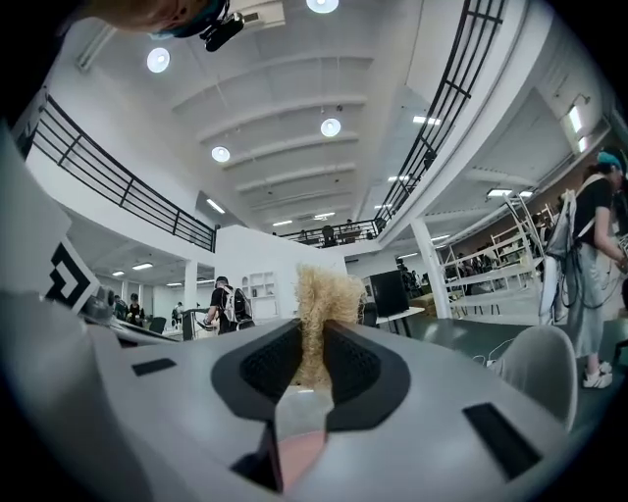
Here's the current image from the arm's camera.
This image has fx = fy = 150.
What's the camera depth reading for the spot at pixel 427,250?
2.72 m
Given the spot at pixel 425,140 and the sponge at pixel 320,308, return the one closer to the camera.
The sponge at pixel 320,308
Tell me how far into the scene the spot at pixel 218,314 sits, measured from the camera.
1.53 m
How far does the camera sit from the spot at pixel 240,133?
3.46 m
Give the depth of the spot at pixel 420,176 relative to the camera.
2.78 m
If I'm looking through this camera, how far away is the spot at pixel 254,149?
4.03 m
